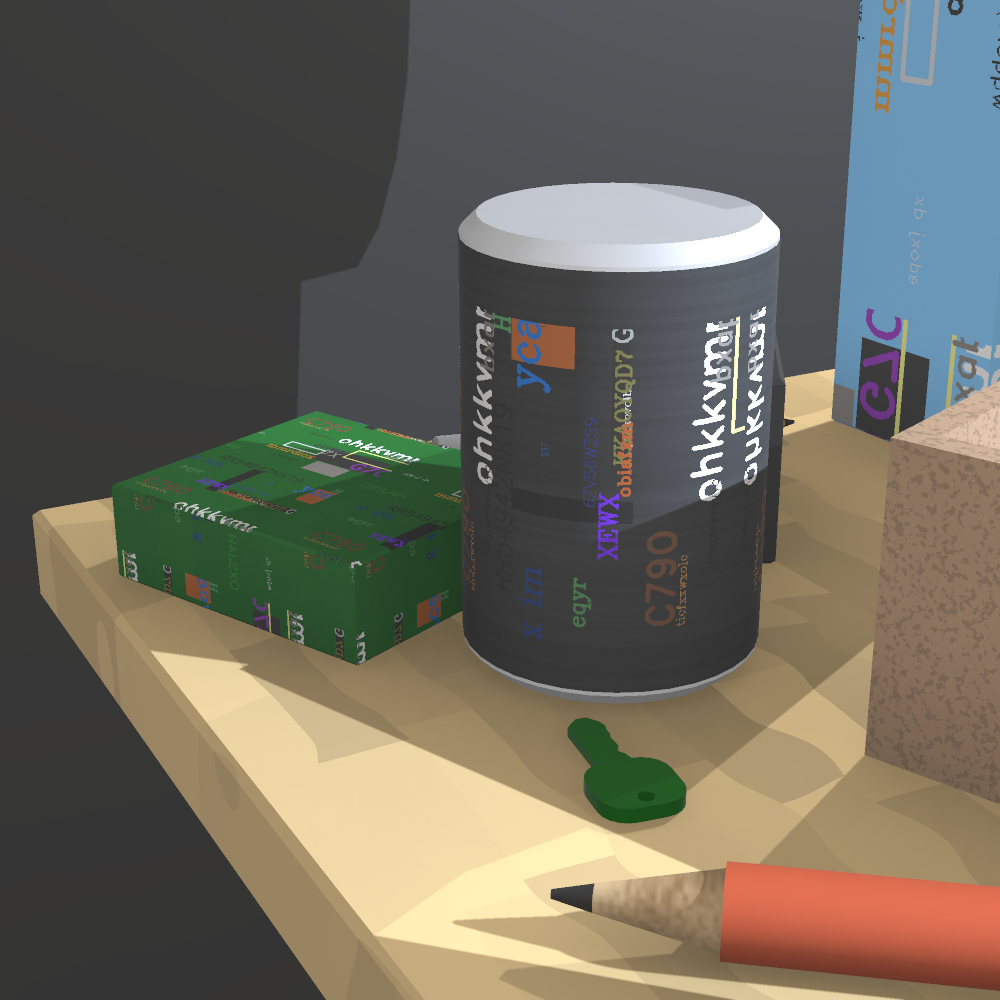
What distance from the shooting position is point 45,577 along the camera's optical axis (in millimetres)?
534

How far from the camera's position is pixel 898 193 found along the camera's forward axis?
22.07 inches

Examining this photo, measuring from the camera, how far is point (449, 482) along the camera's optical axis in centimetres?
47.7

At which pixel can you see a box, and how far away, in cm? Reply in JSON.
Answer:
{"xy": [304, 533], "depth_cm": 44.4}

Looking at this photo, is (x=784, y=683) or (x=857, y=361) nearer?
(x=784, y=683)

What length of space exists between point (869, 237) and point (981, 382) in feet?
0.207

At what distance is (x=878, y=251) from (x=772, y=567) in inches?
5.37

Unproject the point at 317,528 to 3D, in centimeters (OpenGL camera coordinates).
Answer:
(-4.6, -0.7, -44.7)

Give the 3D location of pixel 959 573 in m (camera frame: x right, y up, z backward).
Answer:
(0.095, -0.015, -0.366)

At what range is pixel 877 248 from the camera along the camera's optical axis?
57.3cm

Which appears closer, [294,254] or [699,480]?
[699,480]

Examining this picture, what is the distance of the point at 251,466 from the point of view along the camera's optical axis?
0.489 m

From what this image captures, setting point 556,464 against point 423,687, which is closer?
point 556,464

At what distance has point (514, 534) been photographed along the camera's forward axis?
1.337ft

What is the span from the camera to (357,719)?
411 mm

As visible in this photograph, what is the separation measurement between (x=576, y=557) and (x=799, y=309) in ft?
2.033

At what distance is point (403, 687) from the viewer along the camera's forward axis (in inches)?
16.77

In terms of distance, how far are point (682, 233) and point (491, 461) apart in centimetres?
6.8
